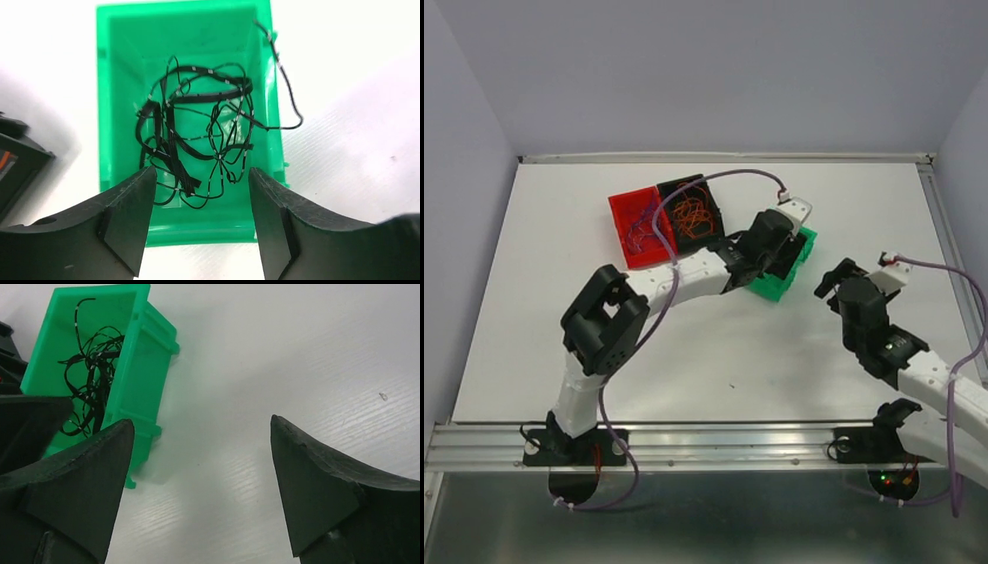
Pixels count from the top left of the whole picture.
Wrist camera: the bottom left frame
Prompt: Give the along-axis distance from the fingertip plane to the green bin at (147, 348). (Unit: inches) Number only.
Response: 4.8

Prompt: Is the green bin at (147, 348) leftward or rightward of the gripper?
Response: left

